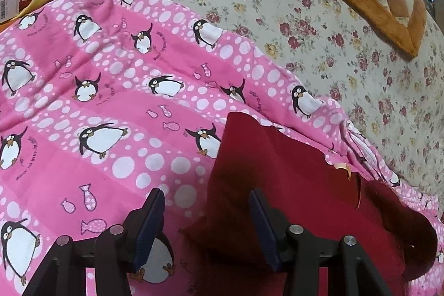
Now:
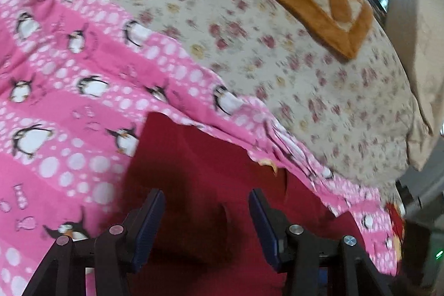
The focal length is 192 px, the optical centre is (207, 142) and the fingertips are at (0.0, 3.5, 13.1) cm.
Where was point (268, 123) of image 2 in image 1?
[344, 125]
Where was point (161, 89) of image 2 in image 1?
[238, 89]
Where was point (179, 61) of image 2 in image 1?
[256, 61]
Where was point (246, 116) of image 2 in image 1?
[323, 118]
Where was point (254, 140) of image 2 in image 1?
[330, 143]
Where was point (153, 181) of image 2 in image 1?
[238, 184]
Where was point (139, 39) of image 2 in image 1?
[210, 39]
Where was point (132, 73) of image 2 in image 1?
[206, 73]
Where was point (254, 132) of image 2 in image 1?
[331, 134]
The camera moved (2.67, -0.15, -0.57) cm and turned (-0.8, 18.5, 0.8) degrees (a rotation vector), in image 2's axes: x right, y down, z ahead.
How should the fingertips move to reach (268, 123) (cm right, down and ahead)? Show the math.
In image 1: (344, 125)
Lens distortion: too large to triangulate
Depth by eye ~ 32.9 cm
Right of the camera ~ 10.9 cm
Down from the camera ~ -3.4 cm
From the fingertips = (right, down, depth) - fingertips = (10.9, -3.4, 32.9) - (0.0, 3.5, 13.1) = (10.9, -6.9, 19.8) cm
Is that point where the fingertips would close? no
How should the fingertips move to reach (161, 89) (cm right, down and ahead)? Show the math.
In image 1: (238, 89)
Lens distortion: too large to triangulate
Depth by eye ~ 30.0 cm
Right of the camera ~ -7.4 cm
Down from the camera ~ -8.8 cm
From the fingertips = (right, down, depth) - fingertips = (-7.4, -8.8, 30.0) - (0.0, 3.5, 13.1) = (-7.4, -12.3, 16.9) cm
Is that point where the fingertips would close? no
